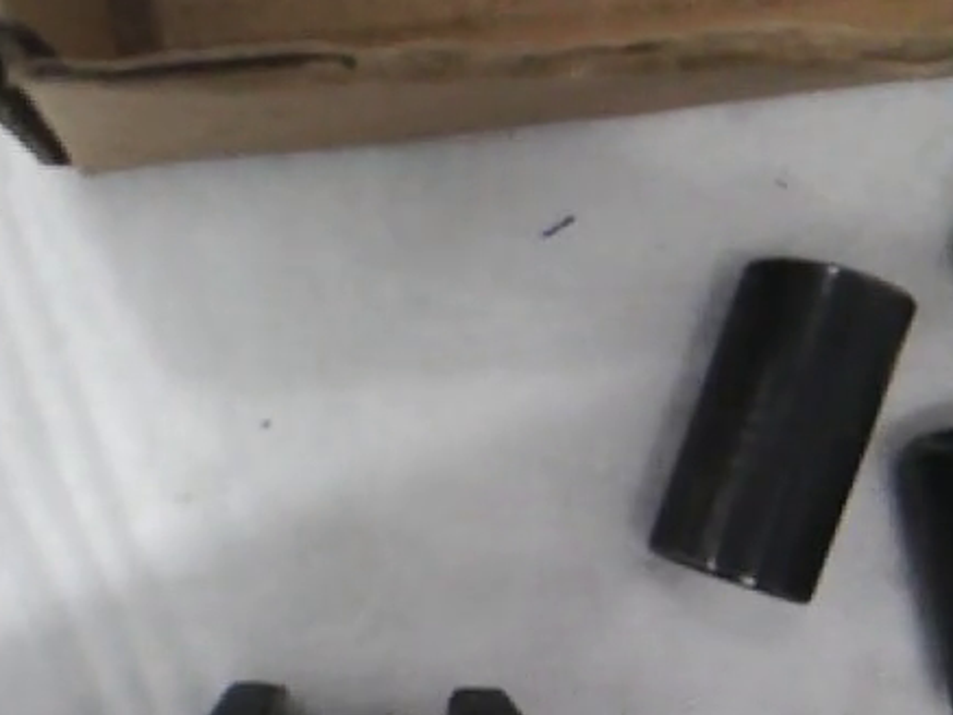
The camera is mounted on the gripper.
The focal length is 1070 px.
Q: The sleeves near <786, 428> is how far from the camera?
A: 4.3 in
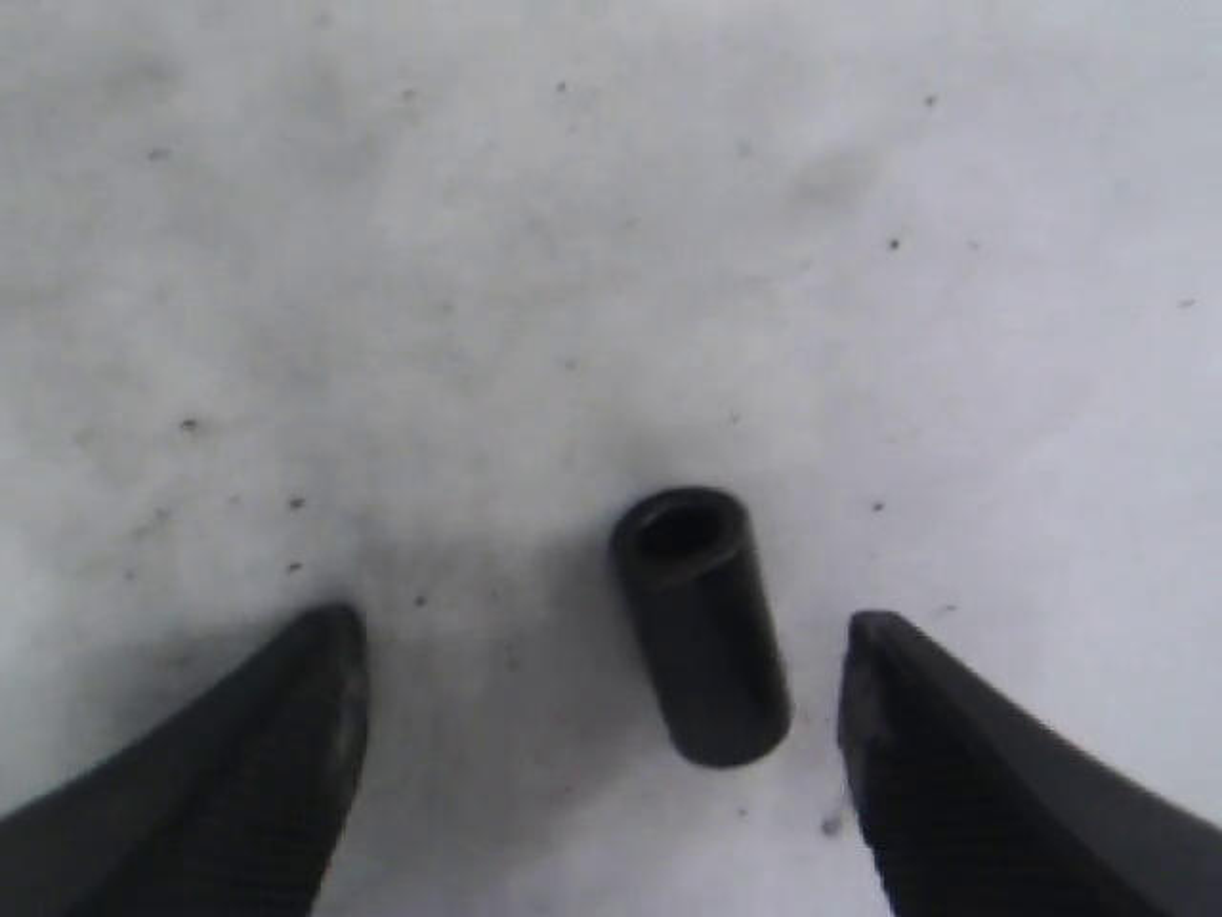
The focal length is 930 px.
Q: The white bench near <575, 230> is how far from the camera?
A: 4.1 in
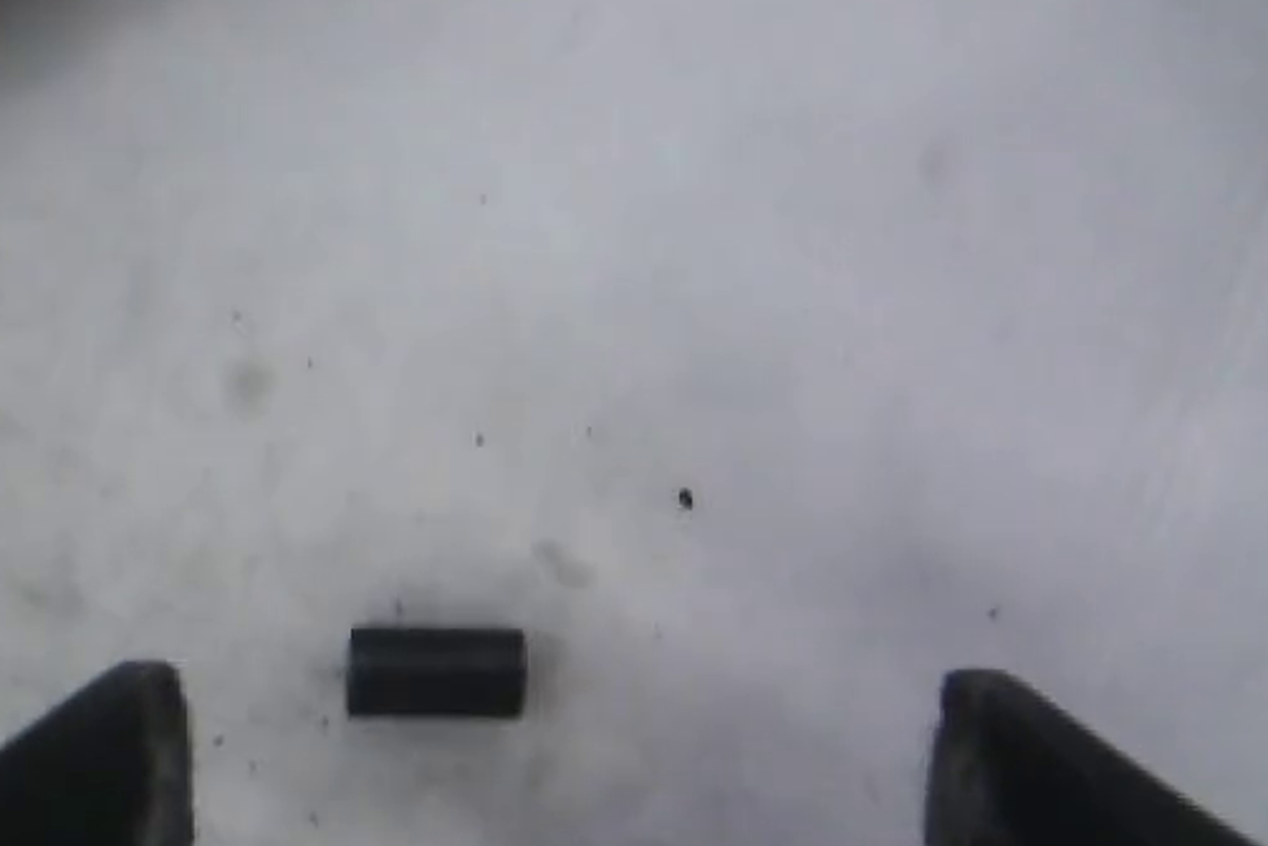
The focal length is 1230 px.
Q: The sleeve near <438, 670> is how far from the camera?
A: 9.1 in
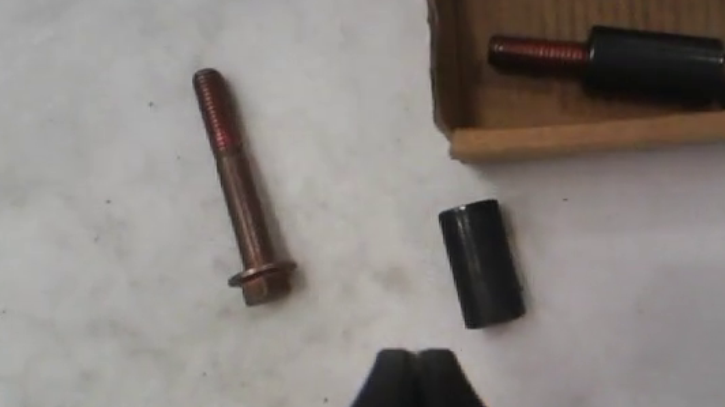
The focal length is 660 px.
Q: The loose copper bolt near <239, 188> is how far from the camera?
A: 7.8 in
